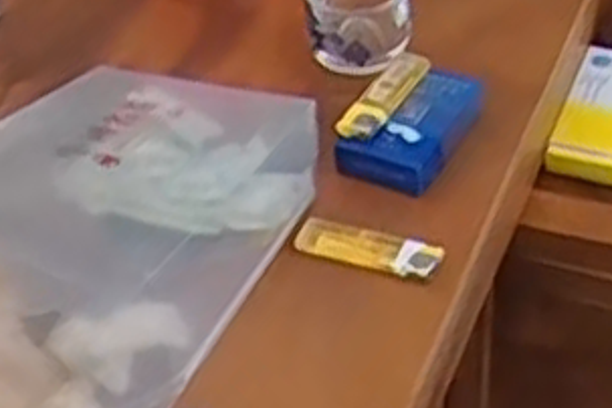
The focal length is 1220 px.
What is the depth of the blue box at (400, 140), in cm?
72.2
